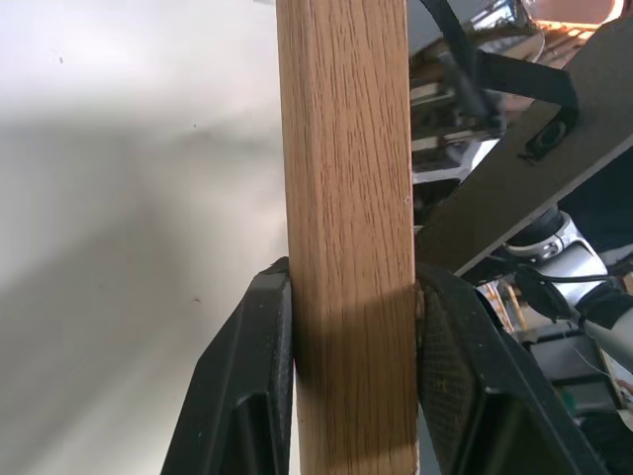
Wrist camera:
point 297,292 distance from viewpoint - 0.085 m.
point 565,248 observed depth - 0.333 m.
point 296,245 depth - 0.087 m.
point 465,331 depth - 0.066 m.
